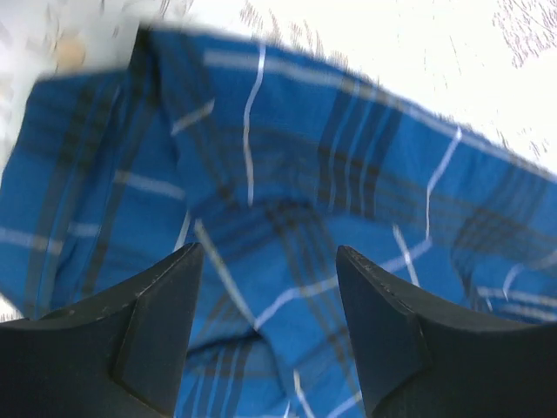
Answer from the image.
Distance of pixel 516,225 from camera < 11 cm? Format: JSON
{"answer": false}
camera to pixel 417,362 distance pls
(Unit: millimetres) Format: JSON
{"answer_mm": 68}
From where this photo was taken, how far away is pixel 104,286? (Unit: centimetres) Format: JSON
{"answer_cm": 19.2}
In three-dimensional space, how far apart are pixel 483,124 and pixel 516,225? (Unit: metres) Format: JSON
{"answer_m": 0.078}
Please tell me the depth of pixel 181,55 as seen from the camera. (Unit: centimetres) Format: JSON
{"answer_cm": 16.6}
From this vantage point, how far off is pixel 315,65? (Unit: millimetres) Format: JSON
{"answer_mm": 179}
